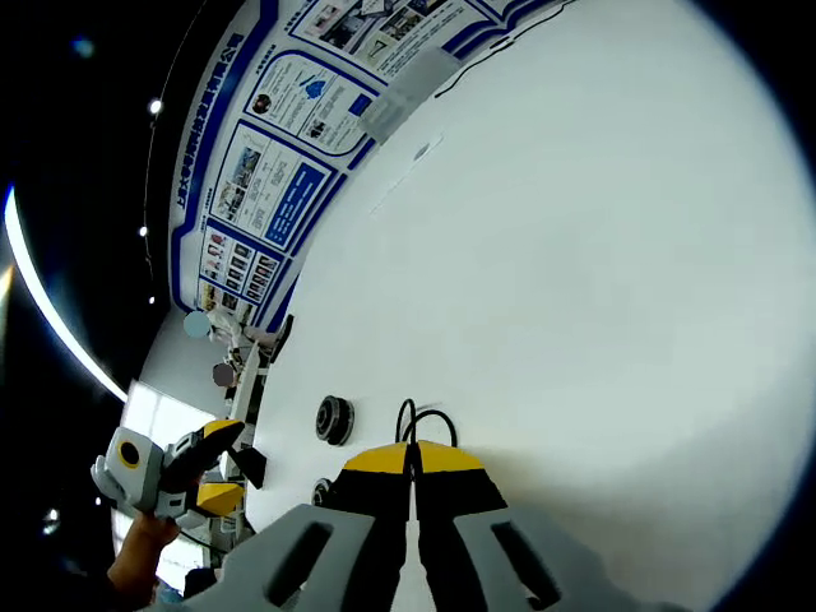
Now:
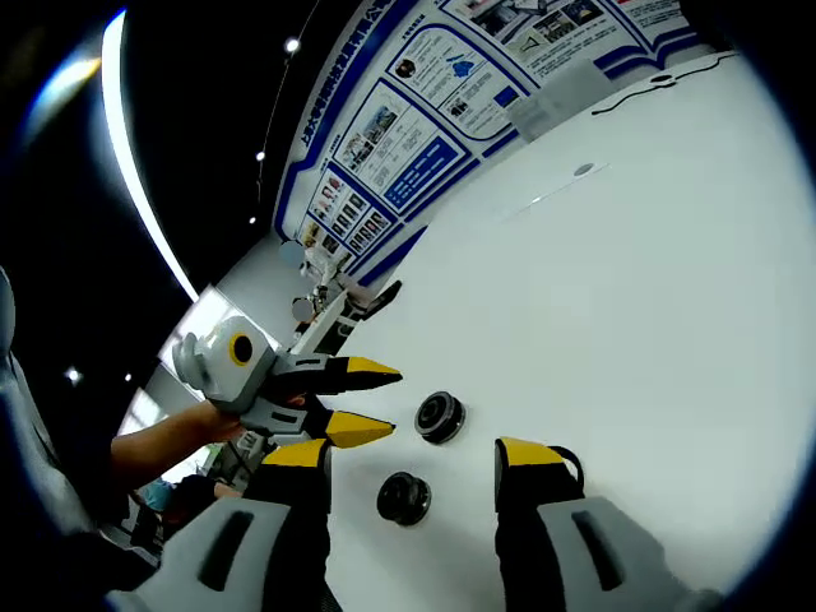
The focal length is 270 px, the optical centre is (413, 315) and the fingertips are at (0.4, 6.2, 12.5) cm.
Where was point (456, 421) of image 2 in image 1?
[347, 418]
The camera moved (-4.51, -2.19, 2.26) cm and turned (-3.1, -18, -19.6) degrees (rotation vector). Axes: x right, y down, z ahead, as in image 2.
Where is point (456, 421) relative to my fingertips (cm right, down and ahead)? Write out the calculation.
Match in image 1: (347, 418)
Lens distortion: too large to triangulate
Depth ≈ 19.7 cm
Right of the camera ≈ 3.4 cm
Down from the camera ≈ 8.3 cm
From the fingertips = (right, down, depth) - fingertips = (3.4, 8.3, 19.7) - (0.4, 6.2, 12.5) = (3.0, 2.1, 7.2) cm
Between the fingers? no
